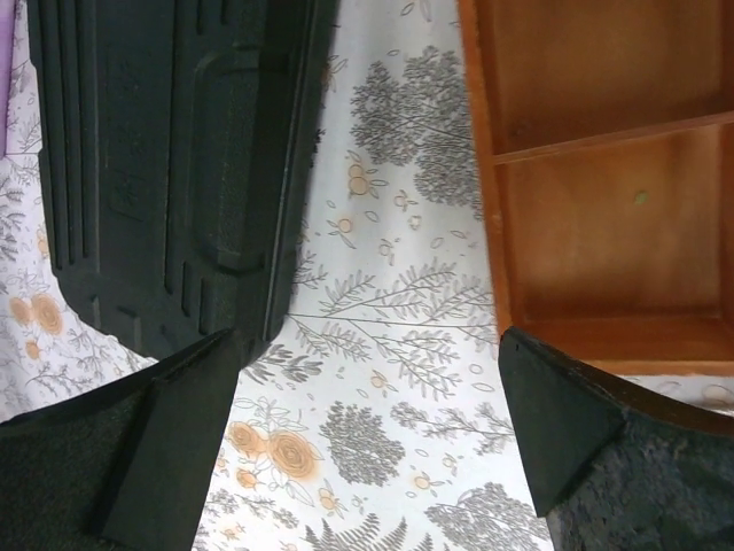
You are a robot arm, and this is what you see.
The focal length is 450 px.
the spot at (104, 243) depth from viewpoint (cm)	23.7
true distance the spot at (553, 131) to the spot at (543, 132) (cm)	0.4
viewer distance to the spot at (710, 96) (cm)	16.9
the spot at (388, 350) depth estimate (cm)	26.5
closer to viewer the spot at (247, 502) vs the spot at (553, 131)	spot at (553, 131)
farther one between the spot at (543, 132) and the spot at (335, 186)	spot at (335, 186)
distance the spot at (104, 243) to the spot at (710, 96) (cm)	28.4
estimated 3D distance, the spot at (335, 186) to the spot at (388, 350) (cm)	9.9
